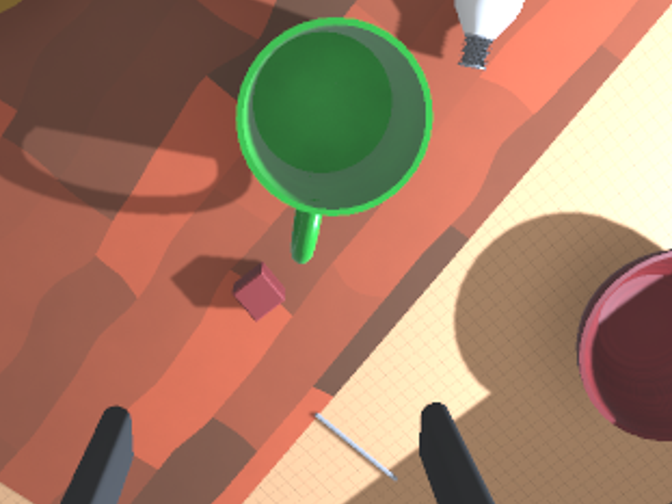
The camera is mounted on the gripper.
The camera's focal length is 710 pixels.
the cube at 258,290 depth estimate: 0.422 metres
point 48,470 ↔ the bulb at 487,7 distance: 0.400 metres
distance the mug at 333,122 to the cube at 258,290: 0.110 metres
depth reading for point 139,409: 0.463 metres
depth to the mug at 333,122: 0.418 metres
